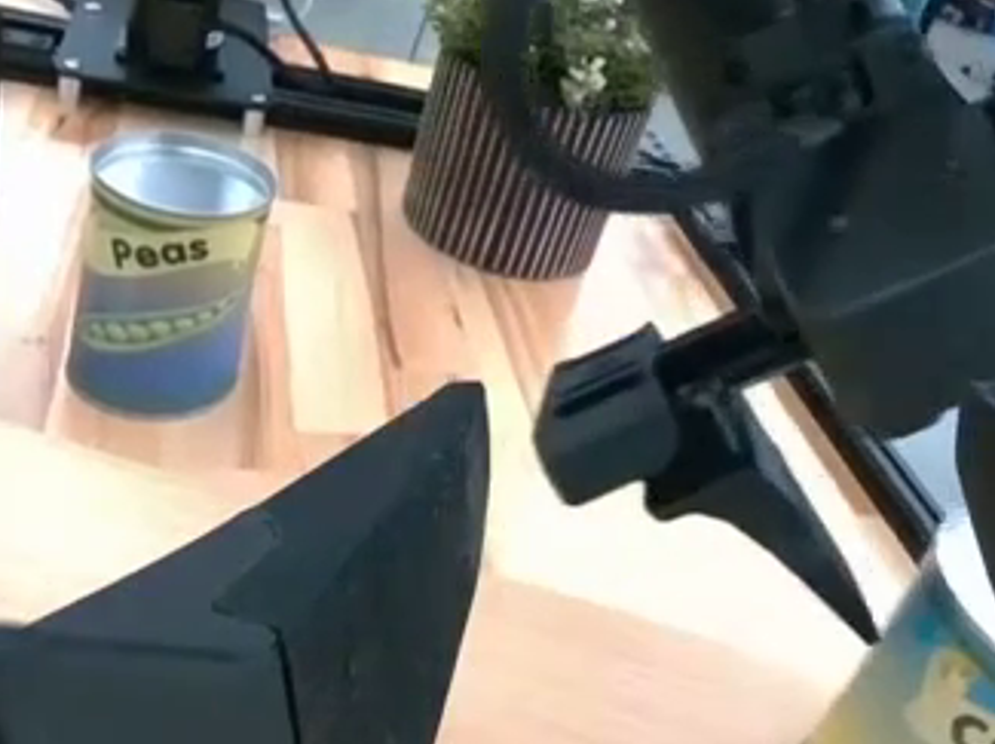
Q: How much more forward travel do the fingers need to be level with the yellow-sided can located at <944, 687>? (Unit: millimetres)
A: 105 millimetres
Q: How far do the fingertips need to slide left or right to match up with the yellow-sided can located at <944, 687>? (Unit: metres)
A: right 0.067 metres
